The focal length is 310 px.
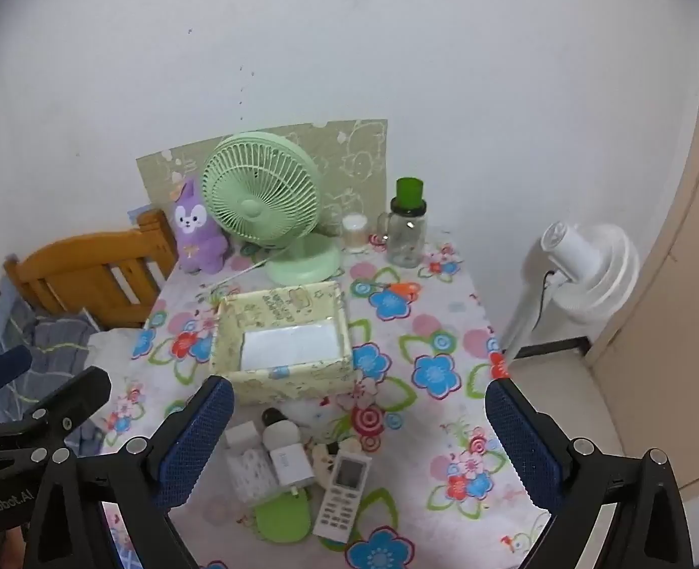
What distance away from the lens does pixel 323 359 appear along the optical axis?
0.494 meters

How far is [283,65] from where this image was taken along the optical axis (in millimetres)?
488

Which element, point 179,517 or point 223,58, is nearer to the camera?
point 179,517

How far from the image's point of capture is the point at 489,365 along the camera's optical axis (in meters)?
0.468

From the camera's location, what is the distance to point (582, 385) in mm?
1103

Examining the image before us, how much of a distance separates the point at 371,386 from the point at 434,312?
7.65 inches

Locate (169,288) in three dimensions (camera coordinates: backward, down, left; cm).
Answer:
(-65.8, 0.7, 43.5)

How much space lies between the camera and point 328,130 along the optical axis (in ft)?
1.944

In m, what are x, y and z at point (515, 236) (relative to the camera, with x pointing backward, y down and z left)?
(-0.784, -0.139, -0.471)

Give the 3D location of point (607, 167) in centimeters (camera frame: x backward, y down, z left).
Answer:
(-60.8, -34.3, -73.1)

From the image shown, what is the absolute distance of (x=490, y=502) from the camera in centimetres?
30.5

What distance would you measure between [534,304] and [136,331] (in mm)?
1270

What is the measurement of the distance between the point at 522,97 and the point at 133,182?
3.126ft

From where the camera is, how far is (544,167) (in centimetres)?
63.6

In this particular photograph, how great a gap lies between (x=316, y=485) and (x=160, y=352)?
1.301 ft

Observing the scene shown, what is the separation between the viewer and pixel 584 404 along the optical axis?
1.033 metres

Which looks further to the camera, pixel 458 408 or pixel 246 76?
pixel 246 76

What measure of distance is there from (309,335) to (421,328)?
19.8 cm

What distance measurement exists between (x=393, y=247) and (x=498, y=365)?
31.7cm

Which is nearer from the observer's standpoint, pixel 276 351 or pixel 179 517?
pixel 179 517

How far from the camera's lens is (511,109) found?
1.782 ft

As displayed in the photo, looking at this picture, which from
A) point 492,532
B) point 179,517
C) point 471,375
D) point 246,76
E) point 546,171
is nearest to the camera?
point 492,532

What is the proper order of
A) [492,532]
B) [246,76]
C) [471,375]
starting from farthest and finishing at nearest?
1. [246,76]
2. [471,375]
3. [492,532]
